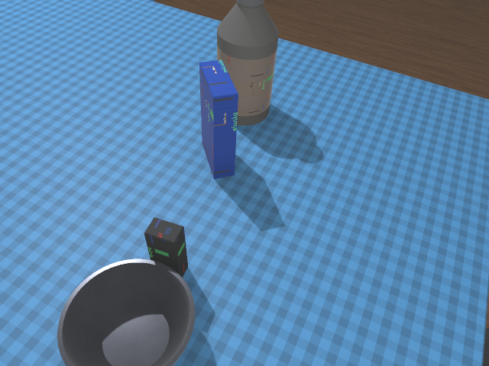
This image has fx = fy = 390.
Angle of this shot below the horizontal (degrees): 48
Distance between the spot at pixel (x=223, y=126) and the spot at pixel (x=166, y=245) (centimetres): 13.2
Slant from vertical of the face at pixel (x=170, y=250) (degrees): 0
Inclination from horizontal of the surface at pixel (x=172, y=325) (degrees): 55
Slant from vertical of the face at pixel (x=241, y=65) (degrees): 0
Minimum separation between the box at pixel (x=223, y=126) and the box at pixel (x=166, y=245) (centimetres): 10.8
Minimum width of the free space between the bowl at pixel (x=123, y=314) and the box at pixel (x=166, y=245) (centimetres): 0.8
